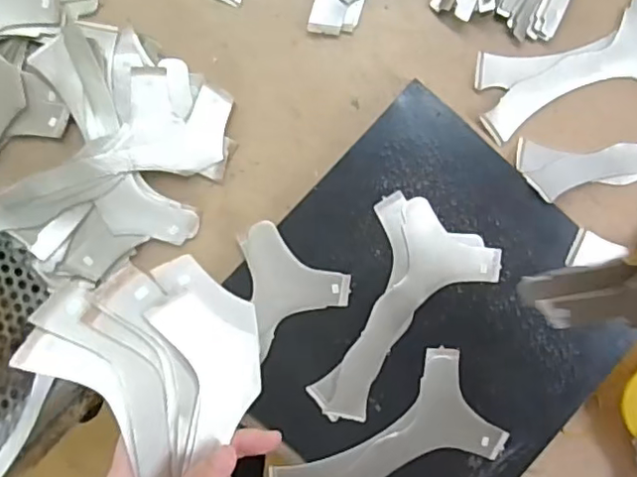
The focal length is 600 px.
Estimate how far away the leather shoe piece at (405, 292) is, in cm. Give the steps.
Opposite edges: (480, 236), (317, 405)
Physical size ≈ 19.9 cm
Apparent size = √((480 - 317)² + (405 - 236)²) = 235 px
Depth = focal length × physical size / apparent size = 600 × 19.9 / 235 = 50.8 cm
